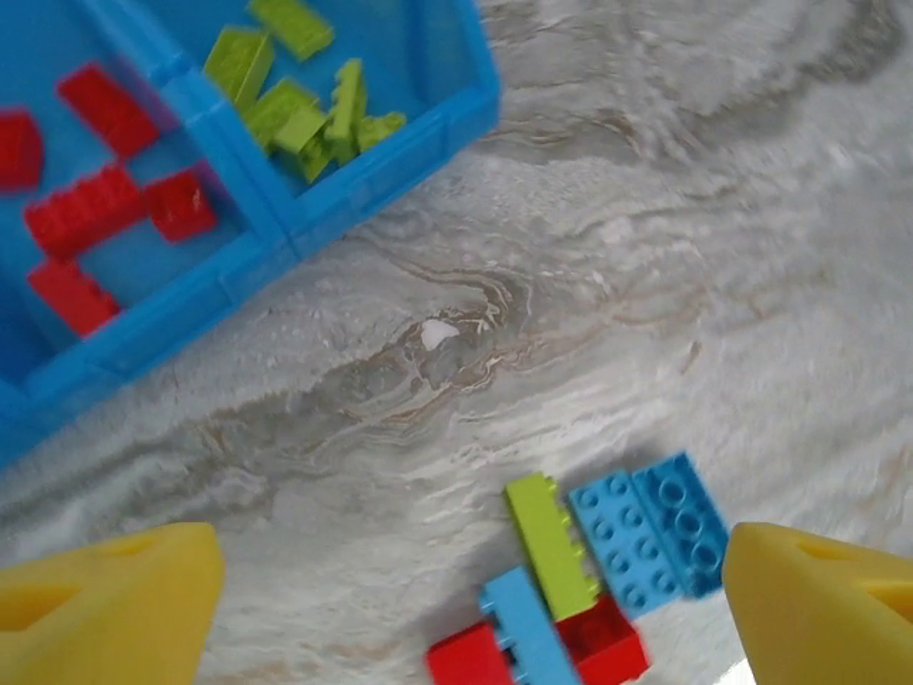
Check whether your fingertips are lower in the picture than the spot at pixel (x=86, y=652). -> no
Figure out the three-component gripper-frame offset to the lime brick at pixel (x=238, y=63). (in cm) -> 15.7 left, 8.1 up, 34.8 forward
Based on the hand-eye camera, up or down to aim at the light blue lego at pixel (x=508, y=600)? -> down
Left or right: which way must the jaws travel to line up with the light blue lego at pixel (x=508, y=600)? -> right
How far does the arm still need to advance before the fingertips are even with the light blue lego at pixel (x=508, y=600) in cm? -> 10.6
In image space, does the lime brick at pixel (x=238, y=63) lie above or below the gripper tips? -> above
